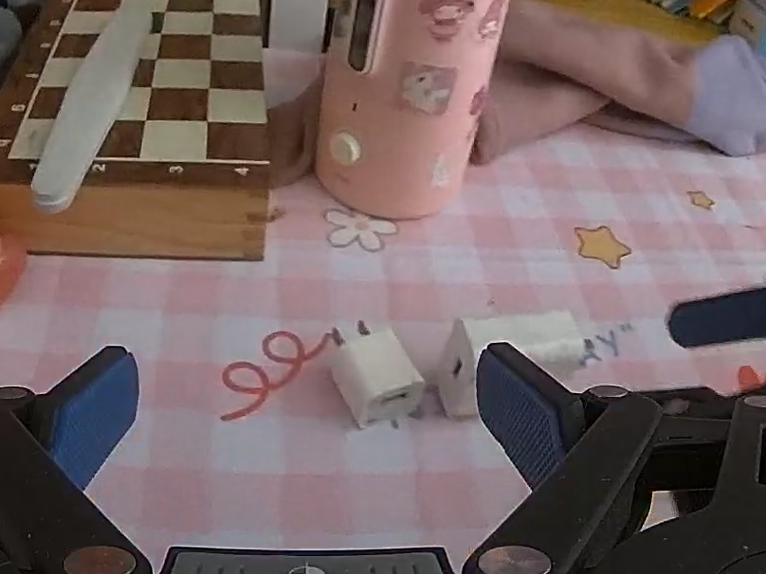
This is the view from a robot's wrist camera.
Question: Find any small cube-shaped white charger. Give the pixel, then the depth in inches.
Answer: (376, 376), 10.5 in

